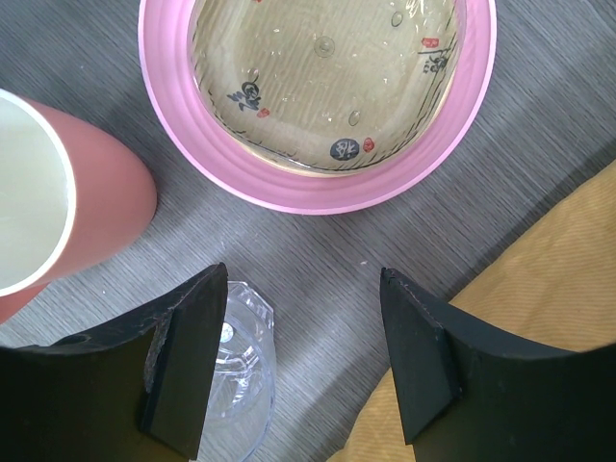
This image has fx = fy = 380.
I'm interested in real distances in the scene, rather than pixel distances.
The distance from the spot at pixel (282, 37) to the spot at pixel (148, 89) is 8.3 cm.
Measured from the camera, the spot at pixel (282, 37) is 22.3 cm away.
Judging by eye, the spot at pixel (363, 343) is 24.8 cm from the camera.
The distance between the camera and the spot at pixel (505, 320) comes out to 17.9 cm.
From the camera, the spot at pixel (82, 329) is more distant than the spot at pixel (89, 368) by 19.3 cm.
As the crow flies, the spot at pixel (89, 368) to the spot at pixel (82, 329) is 23.1 cm.
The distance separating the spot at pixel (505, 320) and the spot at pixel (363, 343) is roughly 9.5 cm.
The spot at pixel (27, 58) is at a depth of 23.8 cm.
